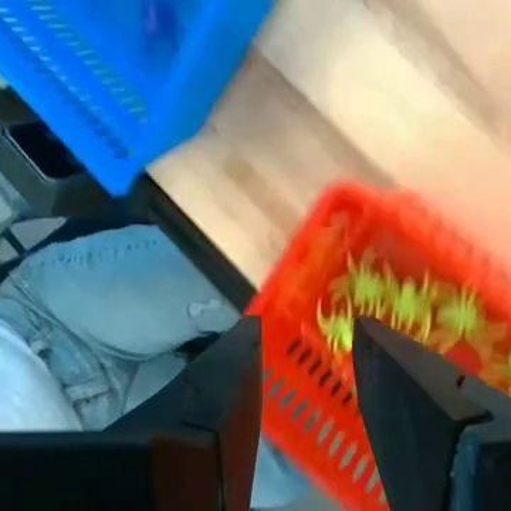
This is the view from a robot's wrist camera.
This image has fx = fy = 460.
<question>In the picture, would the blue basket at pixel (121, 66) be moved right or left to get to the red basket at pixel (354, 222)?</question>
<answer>right</answer>
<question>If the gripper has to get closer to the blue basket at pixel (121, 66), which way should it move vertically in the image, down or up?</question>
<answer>up</answer>
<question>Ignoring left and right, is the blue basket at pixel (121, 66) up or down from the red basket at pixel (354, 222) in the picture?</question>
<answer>up</answer>
